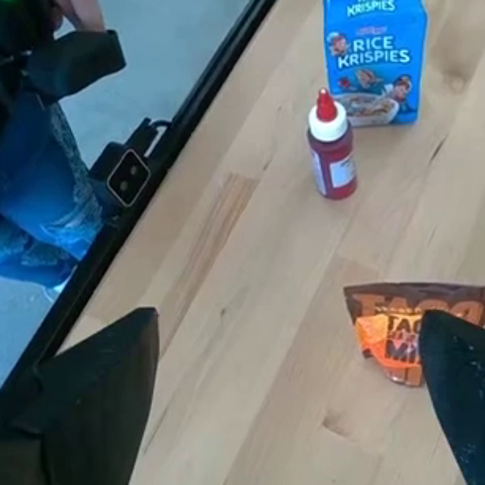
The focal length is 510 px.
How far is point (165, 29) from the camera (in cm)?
189.4
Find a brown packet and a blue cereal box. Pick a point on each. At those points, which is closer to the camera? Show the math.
Brown packet: pixel (386, 305), depth ≈ 30.0 cm
Blue cereal box: pixel (376, 16), depth ≈ 37.3 cm
Comparison: 30.0 < 37.3
Closer: brown packet
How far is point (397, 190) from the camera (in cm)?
44.2
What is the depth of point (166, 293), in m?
0.455
